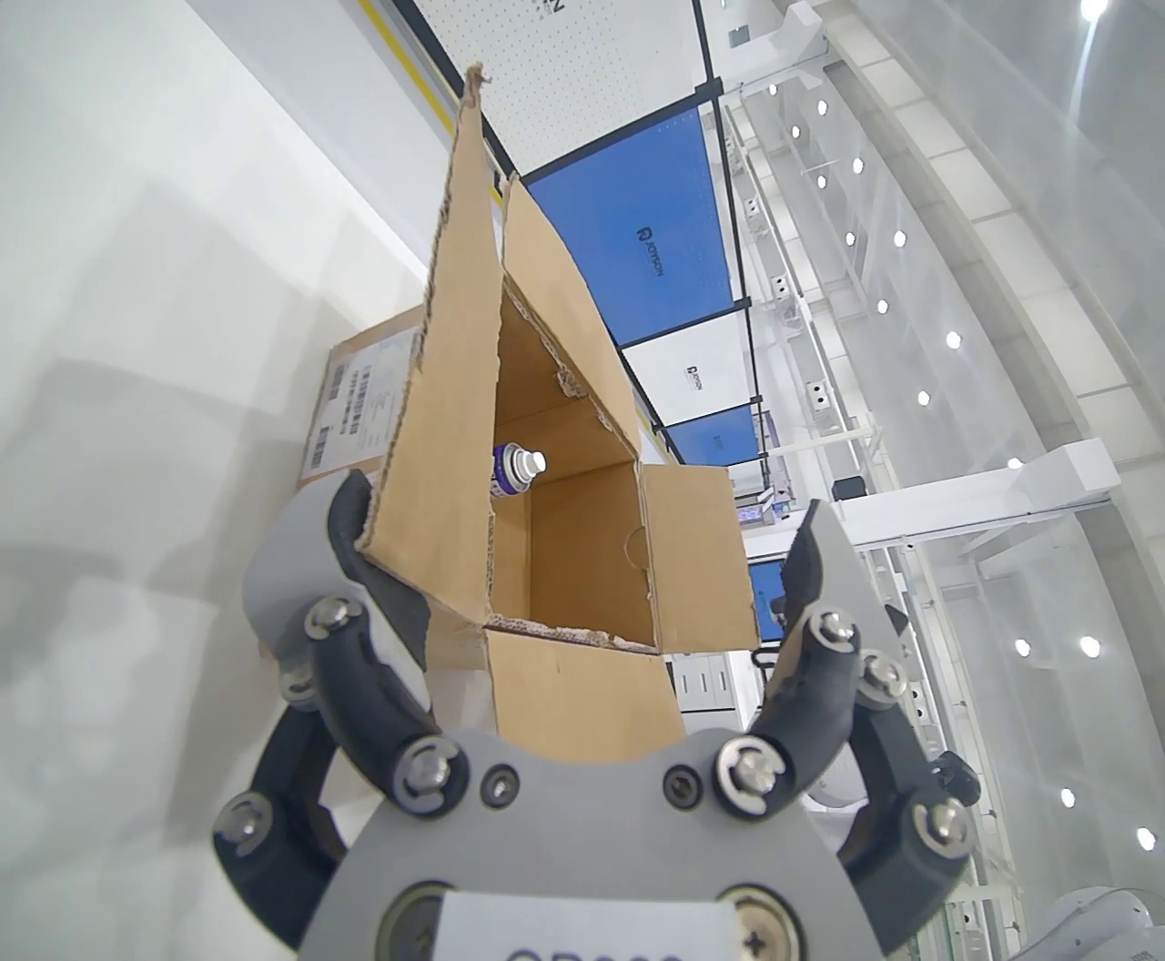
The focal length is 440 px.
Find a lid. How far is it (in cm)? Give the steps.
Location: (702, 581)
Endpoints: (691, 466), (709, 651)
Size in the image = √((709 − 691)² + (651 − 466)²) = 186 px
True size ≈ 22.1 cm
Distance = focal length × true size / size in the image = 440 × 22.1 / 186 = 52.3 cm
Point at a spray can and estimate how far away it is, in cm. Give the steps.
Location: (515, 465)
Endpoints: (516, 494), (521, 447)
Size in the image = √((521 − 516)² + (494 − 447)²) = 47 px
True size ≈ 4.2 cm
Distance = focal length × true size / size in the image = 440 × 4.2 / 47 = 39.3 cm
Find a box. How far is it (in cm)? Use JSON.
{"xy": [621, 555], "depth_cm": 52.1}
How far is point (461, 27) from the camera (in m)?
1.62
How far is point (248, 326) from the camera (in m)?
0.28
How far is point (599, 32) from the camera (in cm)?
167.0
